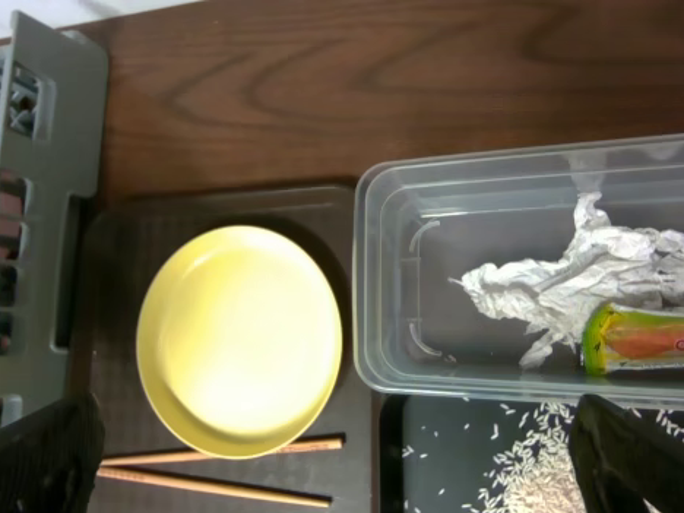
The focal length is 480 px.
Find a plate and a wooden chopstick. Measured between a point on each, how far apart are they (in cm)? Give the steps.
Plate: pixel (238, 329), depth ≈ 40.4 cm
Wooden chopstick: pixel (170, 481), depth ≈ 40.2 cm
Difference in the image plane ≈ 14.2 cm
Depth difference = 40.4 - 40.2 = 0.2 cm
Total distance = √(difference in the image plane² + depth difference²) = √(14.2² + 0.2²) = 14.2 cm
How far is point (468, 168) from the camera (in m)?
0.297
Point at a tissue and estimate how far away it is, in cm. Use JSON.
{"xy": [635, 268], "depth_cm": 29.6}
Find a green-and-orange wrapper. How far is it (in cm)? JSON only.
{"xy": [637, 338], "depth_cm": 28.7}
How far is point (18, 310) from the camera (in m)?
0.401
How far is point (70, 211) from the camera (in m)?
0.452
